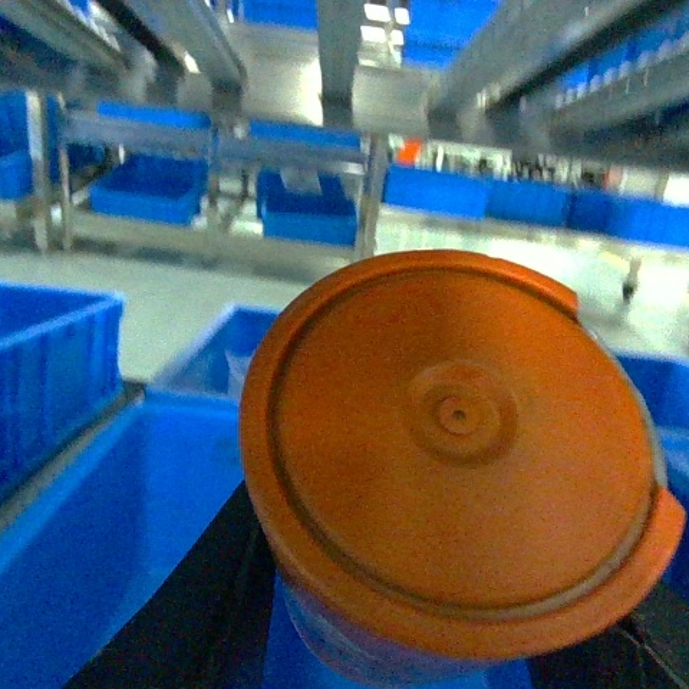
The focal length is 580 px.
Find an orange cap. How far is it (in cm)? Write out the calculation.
Position in the image: (451, 451)
Opposite edges: (373, 259), (525, 655)
Apparent size = sqrt((525 - 373)^2 + (655 - 259)^2) = 424 px
Actual size ≈ 4.5 cm
Depth = focal length * actual size / apparent size = 580 * 4.5 / 424 = 6.2 cm
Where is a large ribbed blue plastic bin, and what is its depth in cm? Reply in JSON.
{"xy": [46, 340], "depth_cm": 68.7}
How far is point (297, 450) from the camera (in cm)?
6.3
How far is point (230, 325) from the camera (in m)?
0.878
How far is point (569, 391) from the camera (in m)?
0.064
